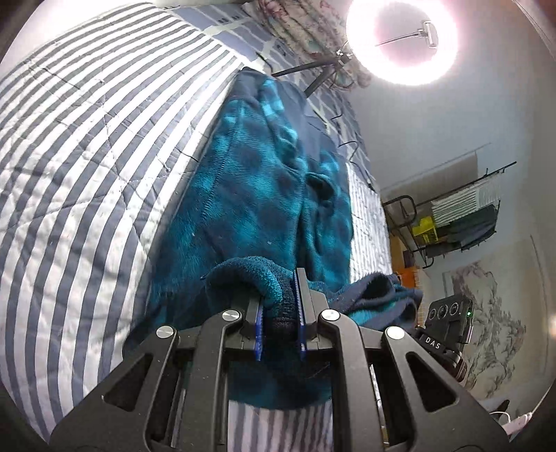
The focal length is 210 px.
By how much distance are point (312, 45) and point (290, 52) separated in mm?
103

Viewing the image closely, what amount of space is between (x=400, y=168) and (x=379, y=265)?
1.735 metres

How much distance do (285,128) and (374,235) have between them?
17.35 inches

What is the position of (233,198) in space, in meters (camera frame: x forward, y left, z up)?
(0.196, 0.041, 0.022)

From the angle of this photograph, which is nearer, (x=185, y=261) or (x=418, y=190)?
(x=185, y=261)

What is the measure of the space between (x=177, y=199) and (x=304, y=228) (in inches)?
5.81

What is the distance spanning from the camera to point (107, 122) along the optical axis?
13.4cm

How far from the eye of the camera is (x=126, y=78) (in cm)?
15.4

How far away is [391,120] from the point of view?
1421mm

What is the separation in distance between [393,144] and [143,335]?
2023mm

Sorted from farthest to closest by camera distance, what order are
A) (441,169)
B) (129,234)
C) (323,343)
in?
(441,169) → (129,234) → (323,343)

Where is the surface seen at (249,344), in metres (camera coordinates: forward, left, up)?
(0.067, 0.010, -0.043)

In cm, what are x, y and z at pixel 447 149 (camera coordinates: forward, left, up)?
(153.2, -165.8, 71.3)

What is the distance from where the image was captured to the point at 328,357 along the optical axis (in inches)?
2.59

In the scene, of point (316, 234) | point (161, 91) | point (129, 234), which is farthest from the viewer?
point (316, 234)

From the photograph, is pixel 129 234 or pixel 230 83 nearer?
pixel 129 234

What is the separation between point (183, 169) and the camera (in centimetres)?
19.1

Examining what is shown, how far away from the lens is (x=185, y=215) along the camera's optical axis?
167mm

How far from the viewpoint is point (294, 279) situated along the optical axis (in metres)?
0.106

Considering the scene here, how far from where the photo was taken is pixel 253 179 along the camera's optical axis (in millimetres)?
220

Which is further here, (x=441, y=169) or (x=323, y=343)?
(x=441, y=169)

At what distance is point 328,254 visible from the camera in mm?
312

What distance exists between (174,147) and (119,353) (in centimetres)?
19.0
